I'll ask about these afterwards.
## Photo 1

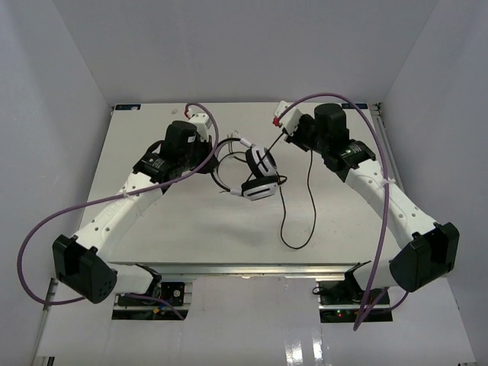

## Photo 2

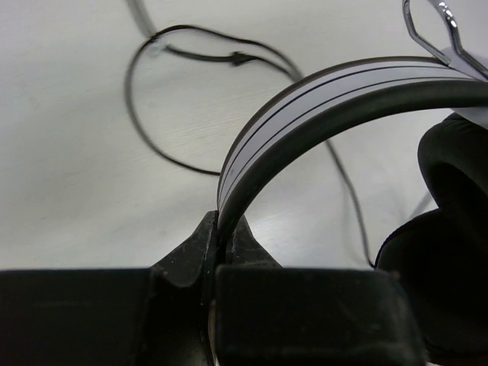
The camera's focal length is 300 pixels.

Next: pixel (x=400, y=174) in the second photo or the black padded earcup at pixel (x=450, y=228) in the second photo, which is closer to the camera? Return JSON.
{"result": "black padded earcup at pixel (x=450, y=228) in the second photo"}
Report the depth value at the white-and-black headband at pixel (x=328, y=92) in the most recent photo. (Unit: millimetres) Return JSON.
{"result_mm": 101}
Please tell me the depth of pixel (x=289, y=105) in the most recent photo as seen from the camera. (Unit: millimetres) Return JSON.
{"result_mm": 111}
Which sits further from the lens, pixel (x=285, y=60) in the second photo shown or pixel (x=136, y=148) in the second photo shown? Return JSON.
{"result": "pixel (x=285, y=60) in the second photo shown"}
